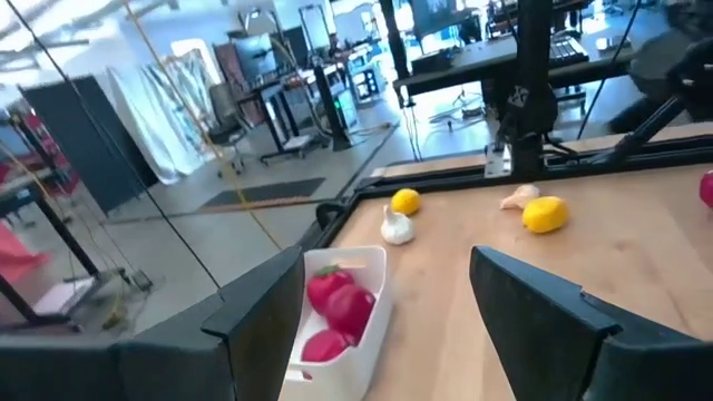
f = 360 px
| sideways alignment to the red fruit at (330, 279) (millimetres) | left by 51 |
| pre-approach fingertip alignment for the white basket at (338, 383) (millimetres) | left by 32, then down by 237 |
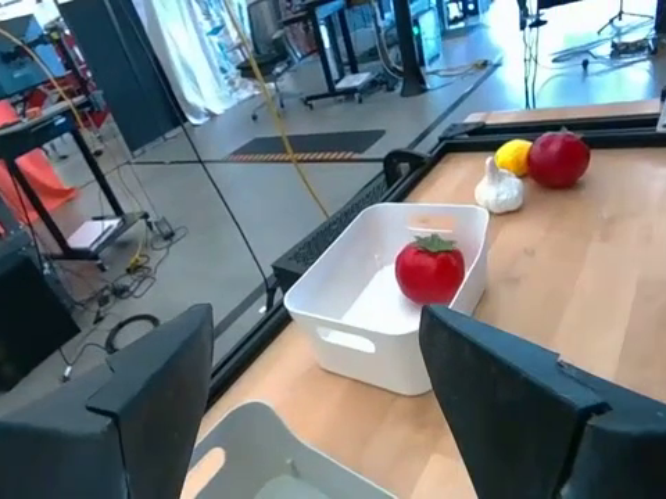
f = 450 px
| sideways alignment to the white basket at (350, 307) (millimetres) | right by 69 |
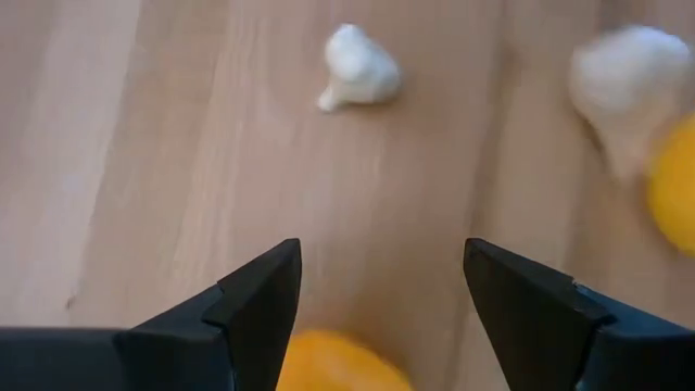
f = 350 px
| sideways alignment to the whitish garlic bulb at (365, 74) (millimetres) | left by 4 |
